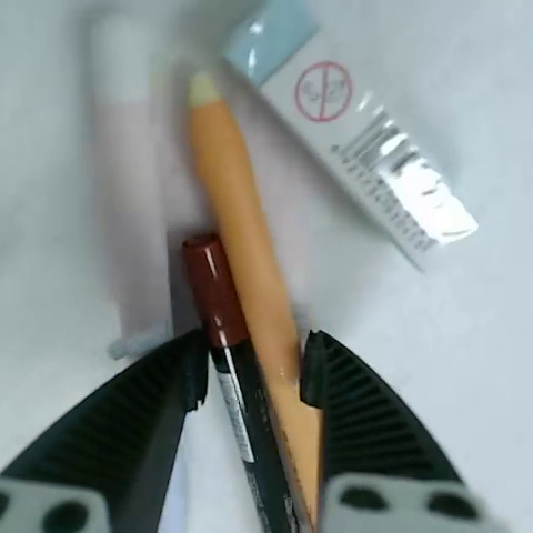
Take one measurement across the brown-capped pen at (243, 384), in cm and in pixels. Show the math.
Actual span ≈ 1.1 cm
Edge pixels: (222, 391), (261, 379)
Apparent span = sqrt((261 - 222)^2 + (391 - 379)^2) = 41 px
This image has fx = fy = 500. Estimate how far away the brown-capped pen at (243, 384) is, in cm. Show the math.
Distance = focal length * actual span / apparent span = 500 * 1.1 / 41 = 13.4 cm
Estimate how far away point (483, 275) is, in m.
0.146
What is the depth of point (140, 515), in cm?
8.9
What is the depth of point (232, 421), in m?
0.140
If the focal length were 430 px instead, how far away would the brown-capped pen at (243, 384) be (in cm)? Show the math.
Distance = focal length * actual span / apparent span = 430 * 1.1 / 41 = 11.5 cm
